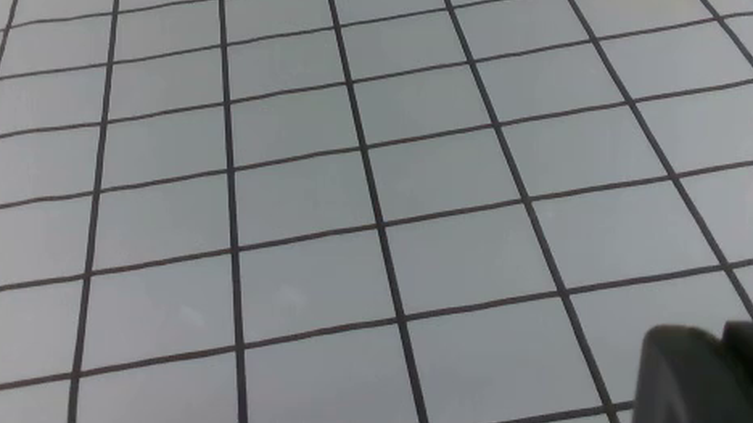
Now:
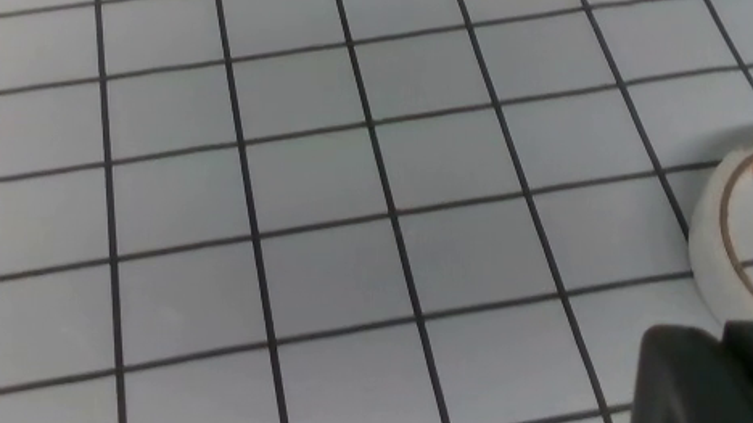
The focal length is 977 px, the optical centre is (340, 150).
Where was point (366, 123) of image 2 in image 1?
[491, 124]
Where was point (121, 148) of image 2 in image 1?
[244, 157]
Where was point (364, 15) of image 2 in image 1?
[483, 37]
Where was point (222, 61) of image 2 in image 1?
[343, 83]
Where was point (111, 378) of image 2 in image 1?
[231, 354]
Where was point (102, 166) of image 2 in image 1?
[224, 172]
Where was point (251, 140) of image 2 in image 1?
[374, 144]
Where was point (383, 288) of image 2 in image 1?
[521, 266]
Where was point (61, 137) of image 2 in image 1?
[186, 150]
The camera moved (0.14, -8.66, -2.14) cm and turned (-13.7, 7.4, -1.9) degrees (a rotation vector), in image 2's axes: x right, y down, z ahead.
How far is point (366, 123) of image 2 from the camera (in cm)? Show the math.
Match in image 1: (491, 124)
Lens distortion: small
Corrected for the turn = (491, 124) rotated by (13.7, -7.4, 1.9) degrees = (371, -111)
Disparity in y = -111 - 123 = -234 px
Pixels from centre = -111 - 150 = -261 px
Depth = (focal length × move down - pixels from centre × move ahead) / disparity = (977 × (-8.66) - (-261) × (-2.14)) / (-234) = (-8460.82 - 558.54) / (-234) = -9019.36 / (-234) = 38.5 cm
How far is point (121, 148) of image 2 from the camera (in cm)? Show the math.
Match in image 1: (244, 157)
Lens distortion: small
Corrected for the turn = (244, 157) rotated by (13.7, -7.4, 1.9) degrees = (113, -89)
Disparity in y = -89 - 148 = -237 px
Pixels from centre = -89 - 150 = -239 px
Depth = (focal length × move down - pixels from centre × move ahead) / disparity = (977 × (-8.66) - (-239) × (-2.14)) / (-237) = (-8460.82 - 511.46) / (-237) = -8972.28 / (-237) = 37.9 cm
